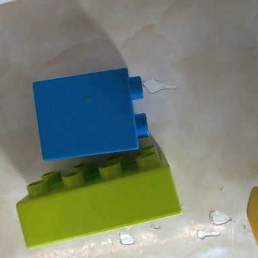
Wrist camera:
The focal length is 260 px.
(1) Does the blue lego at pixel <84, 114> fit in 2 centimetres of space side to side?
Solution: no
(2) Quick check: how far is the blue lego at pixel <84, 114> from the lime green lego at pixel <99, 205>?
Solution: 3.6 centimetres
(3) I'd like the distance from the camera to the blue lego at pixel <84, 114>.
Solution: 10.1 centimetres
